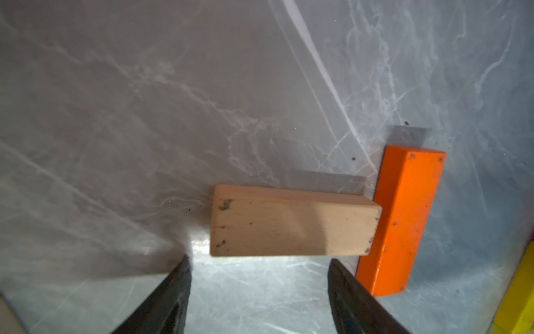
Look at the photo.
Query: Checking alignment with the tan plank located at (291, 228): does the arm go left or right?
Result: Right.
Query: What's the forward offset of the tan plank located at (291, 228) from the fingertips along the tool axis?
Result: Approx. 6 millimetres.
